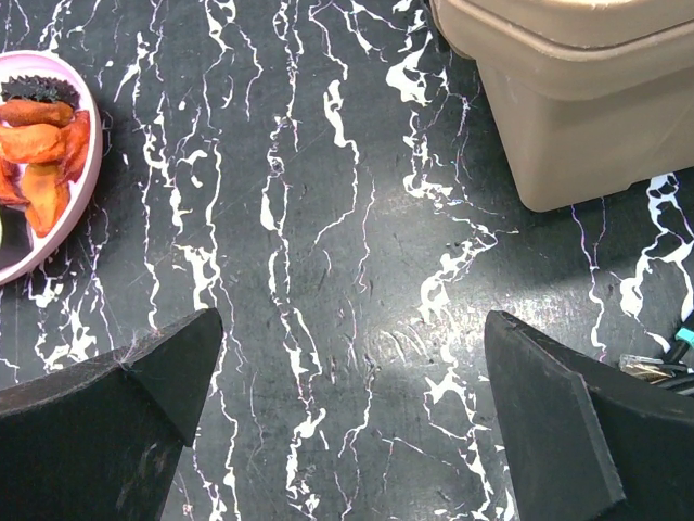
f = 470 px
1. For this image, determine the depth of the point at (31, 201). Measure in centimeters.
35.5 cm
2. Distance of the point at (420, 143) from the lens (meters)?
0.301 m
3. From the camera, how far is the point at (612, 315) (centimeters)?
24.4 cm
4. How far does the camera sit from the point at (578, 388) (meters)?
0.081 m
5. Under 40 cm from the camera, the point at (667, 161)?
yes
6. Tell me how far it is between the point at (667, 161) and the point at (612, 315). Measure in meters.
0.083 m
